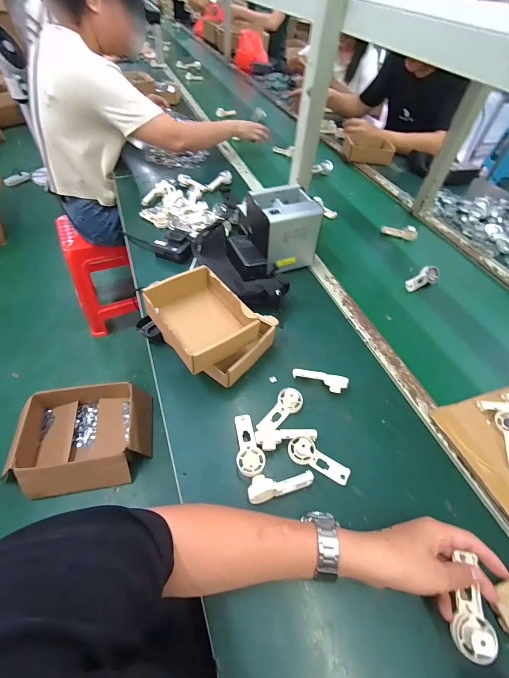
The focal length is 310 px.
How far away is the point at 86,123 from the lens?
3.016ft

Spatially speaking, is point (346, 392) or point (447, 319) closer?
point (346, 392)

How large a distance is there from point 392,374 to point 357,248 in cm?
42.1

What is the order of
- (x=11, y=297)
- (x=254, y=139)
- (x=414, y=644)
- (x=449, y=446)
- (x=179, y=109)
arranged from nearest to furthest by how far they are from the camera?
1. (x=414, y=644)
2. (x=449, y=446)
3. (x=254, y=139)
4. (x=179, y=109)
5. (x=11, y=297)

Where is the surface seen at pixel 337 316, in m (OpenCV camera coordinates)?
(0.177, -0.049, 0.655)

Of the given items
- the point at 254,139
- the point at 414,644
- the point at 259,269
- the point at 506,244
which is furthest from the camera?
the point at 254,139

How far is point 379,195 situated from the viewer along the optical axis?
102.0cm

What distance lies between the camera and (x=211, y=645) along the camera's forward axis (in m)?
0.341

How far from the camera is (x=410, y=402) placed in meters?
0.531

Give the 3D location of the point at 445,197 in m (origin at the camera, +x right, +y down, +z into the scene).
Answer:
(0.626, -0.464, 1.004)

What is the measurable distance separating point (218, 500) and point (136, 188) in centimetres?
87.3

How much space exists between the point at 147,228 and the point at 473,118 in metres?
0.868

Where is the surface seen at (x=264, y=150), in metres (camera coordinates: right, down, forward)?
(0.040, -0.734, 1.196)

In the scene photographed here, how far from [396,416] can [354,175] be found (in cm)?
95.1

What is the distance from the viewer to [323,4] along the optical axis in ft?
1.637

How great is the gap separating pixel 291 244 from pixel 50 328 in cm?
149.4

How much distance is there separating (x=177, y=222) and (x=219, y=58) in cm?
221.8

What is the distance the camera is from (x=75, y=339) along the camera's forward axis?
1518 millimetres

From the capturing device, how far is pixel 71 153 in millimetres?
969

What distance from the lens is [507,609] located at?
350 millimetres

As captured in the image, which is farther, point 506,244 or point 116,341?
point 116,341

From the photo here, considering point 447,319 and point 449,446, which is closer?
point 449,446

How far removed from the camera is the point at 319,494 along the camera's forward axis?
17.32 inches
